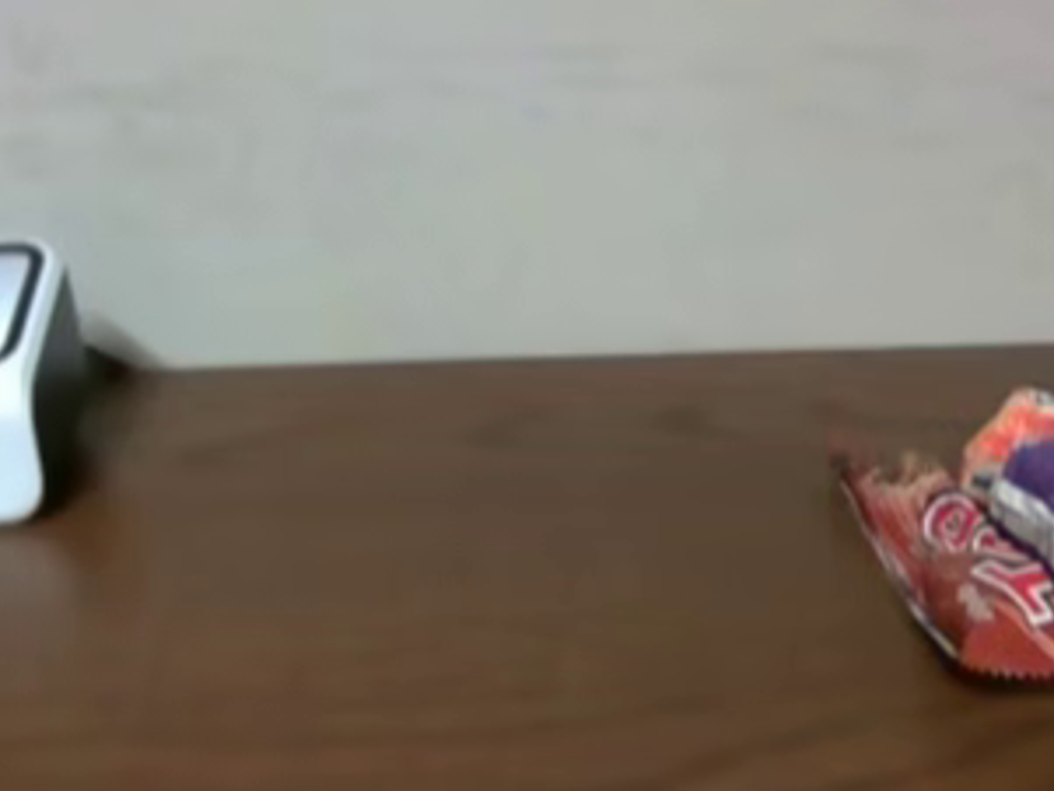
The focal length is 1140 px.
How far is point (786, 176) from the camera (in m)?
0.577
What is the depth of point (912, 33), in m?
0.543
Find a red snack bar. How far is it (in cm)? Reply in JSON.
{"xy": [985, 603], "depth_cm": 36.8}
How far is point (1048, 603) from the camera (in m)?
0.366
